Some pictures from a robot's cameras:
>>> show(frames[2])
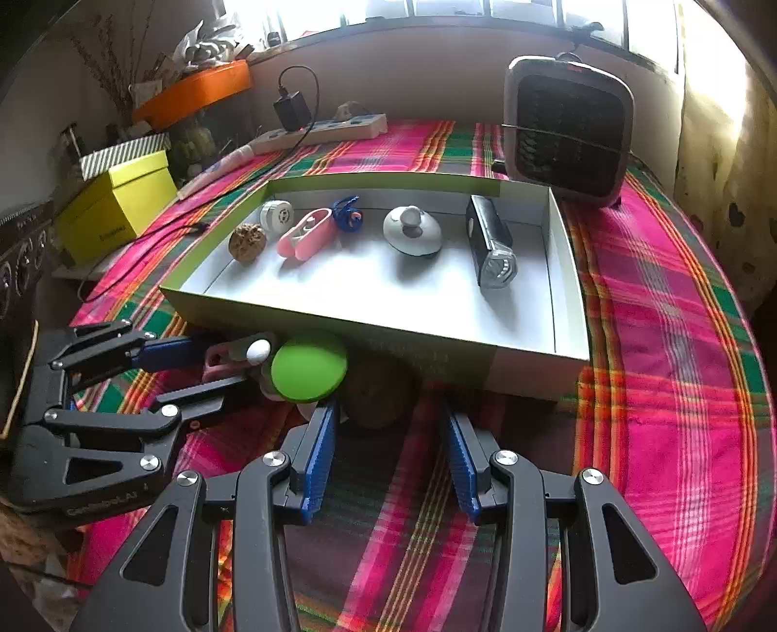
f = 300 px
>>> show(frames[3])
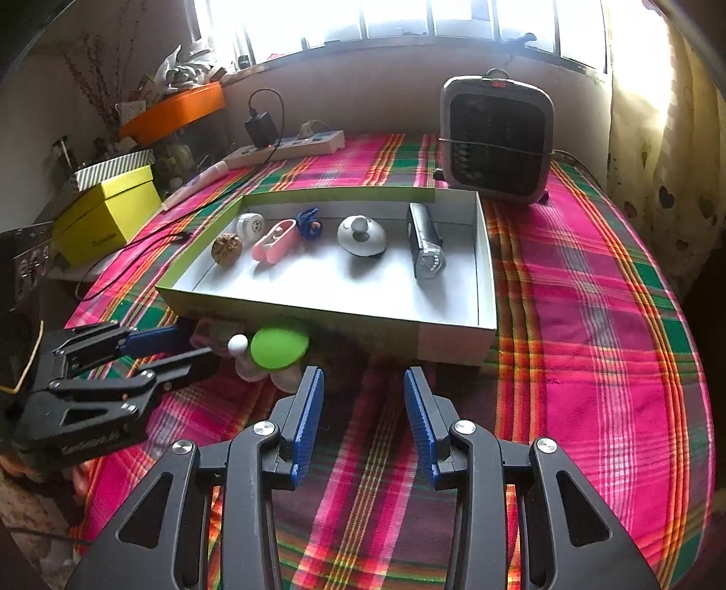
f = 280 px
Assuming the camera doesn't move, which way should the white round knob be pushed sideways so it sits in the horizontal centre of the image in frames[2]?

Right

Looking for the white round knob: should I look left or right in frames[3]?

Left

